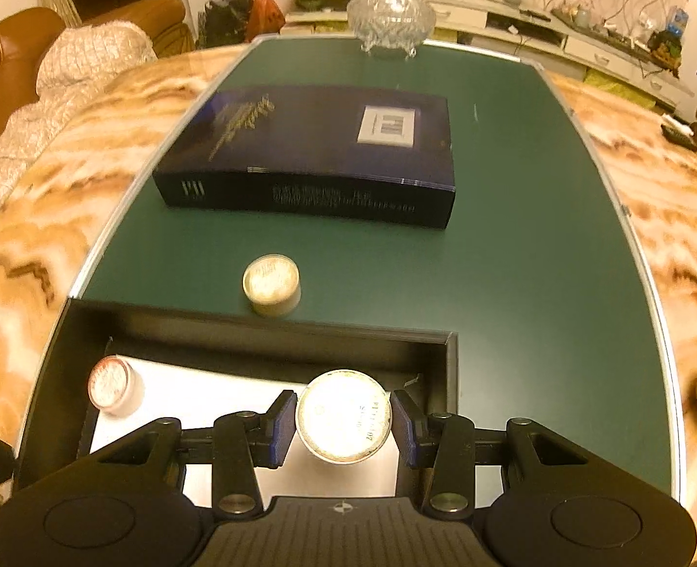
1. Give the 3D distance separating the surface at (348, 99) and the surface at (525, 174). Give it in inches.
Approximately 8.0 in
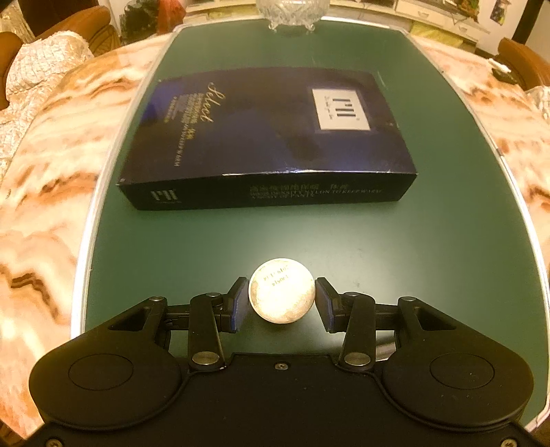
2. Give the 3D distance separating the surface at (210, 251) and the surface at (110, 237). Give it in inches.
Approximately 4.4 in
